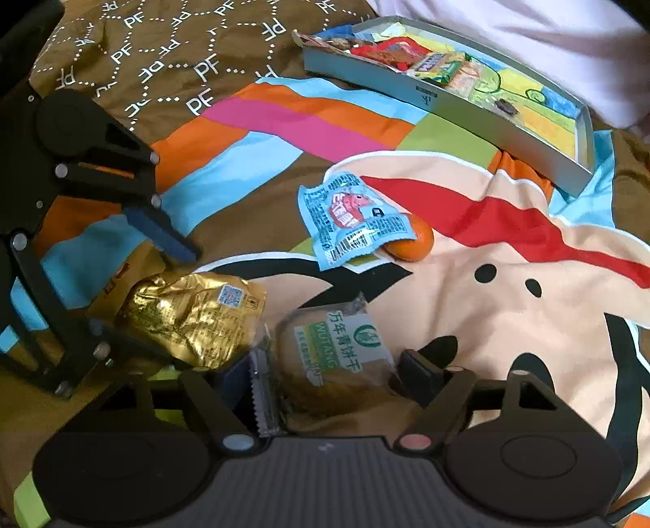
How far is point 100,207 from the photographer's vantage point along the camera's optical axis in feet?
0.619

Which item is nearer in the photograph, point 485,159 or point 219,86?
point 485,159

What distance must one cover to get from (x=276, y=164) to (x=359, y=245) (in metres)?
0.117

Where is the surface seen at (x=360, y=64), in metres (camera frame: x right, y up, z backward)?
(0.034, 0.233, -0.260)

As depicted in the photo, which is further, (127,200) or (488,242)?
(488,242)

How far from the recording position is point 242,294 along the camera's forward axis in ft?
0.544

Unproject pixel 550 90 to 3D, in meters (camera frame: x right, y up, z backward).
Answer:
(0.343, 0.297, -0.295)

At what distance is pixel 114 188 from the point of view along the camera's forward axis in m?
0.118

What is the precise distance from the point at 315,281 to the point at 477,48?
470 mm

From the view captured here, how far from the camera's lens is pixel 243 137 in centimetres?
25.3

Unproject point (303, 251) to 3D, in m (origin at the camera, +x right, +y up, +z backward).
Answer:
(-0.016, 0.021, -0.198)

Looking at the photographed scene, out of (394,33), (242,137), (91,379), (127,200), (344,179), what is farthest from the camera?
(394,33)

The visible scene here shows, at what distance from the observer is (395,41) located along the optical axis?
0.289m

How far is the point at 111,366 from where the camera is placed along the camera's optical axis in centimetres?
10.9

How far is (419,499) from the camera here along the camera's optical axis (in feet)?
0.128

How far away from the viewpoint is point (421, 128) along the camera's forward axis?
24.9cm

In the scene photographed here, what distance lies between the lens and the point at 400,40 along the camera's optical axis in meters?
0.293

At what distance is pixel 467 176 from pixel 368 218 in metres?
0.112

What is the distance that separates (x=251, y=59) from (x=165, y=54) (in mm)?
117

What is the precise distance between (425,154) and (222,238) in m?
0.183

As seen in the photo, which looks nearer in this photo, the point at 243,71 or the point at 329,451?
the point at 329,451

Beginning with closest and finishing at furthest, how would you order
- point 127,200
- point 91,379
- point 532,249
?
point 91,379 < point 127,200 < point 532,249

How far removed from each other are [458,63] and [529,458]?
35.5 cm
